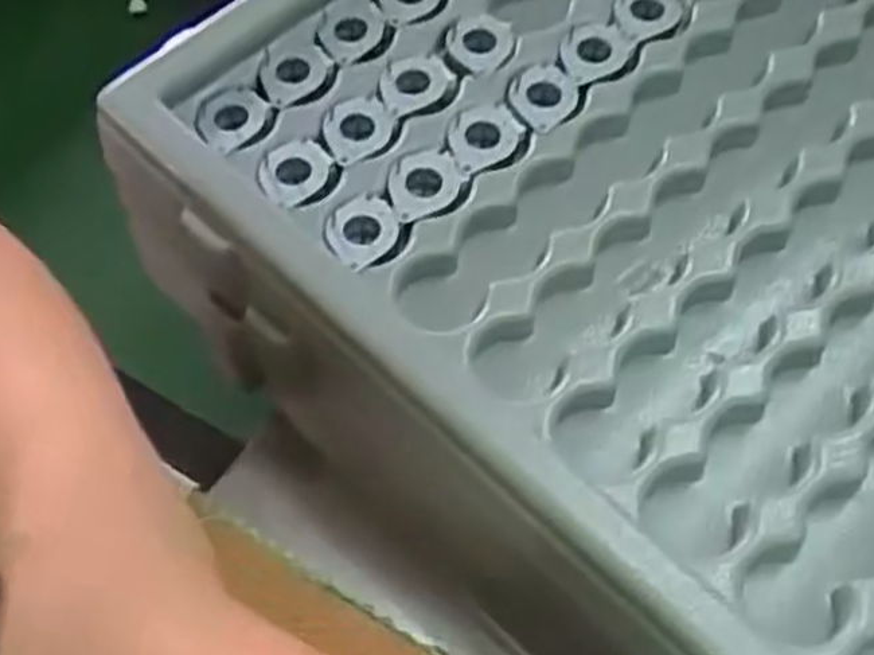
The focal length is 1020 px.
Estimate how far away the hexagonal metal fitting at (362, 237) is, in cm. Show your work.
Edge pixels: (332, 251), (392, 209)
Actual size ≈ 2.5 cm
Apparent size = √((392 − 332)² + (251 − 209)²) = 73 px
Distance from the camera = focal length × actual size / apparent size = 1020 × 2.5 / 73 = 34.9 cm
